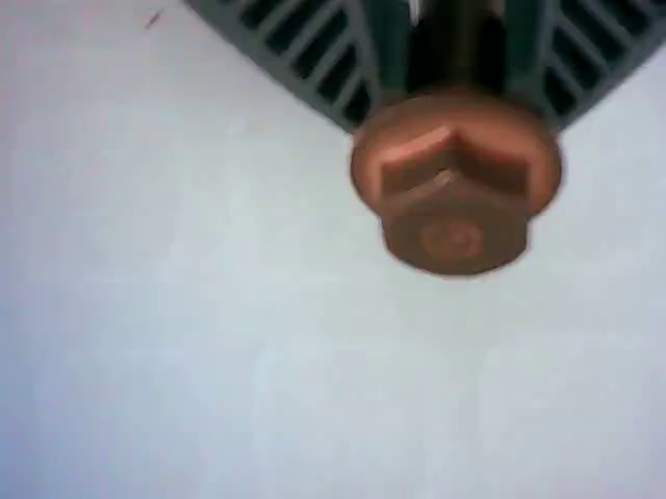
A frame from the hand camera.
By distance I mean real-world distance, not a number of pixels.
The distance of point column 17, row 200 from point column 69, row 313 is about 6.7 centimeters.
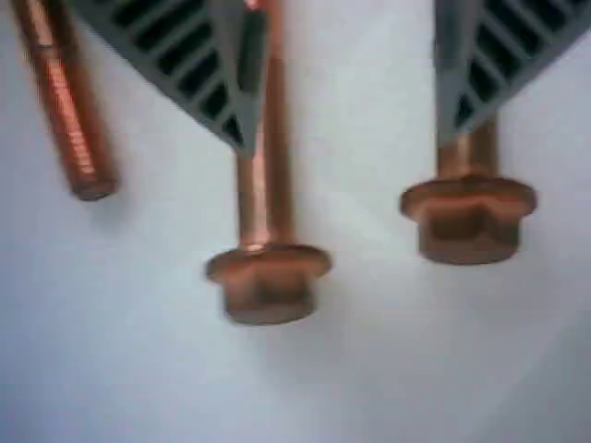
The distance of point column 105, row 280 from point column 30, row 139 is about 4.9 centimeters.
